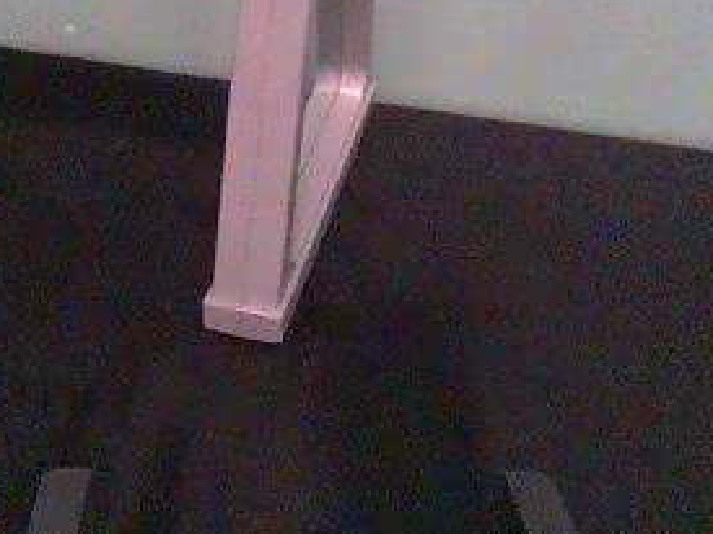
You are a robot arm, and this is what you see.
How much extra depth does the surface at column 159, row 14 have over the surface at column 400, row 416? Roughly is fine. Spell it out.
Sixteen centimetres.
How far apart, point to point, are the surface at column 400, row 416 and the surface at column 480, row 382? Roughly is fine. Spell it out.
Three centimetres.
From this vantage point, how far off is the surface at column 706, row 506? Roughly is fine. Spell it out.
Twenty-eight centimetres.
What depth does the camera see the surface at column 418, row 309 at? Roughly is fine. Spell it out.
Thirty-four centimetres.
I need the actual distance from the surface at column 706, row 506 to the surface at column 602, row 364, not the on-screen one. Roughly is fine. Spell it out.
Six centimetres.
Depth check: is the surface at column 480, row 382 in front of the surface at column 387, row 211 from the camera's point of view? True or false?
True.
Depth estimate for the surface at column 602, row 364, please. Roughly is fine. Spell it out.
Thirty-two centimetres.
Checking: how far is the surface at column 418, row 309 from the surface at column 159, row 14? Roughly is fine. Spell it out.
Twenty-one centimetres.
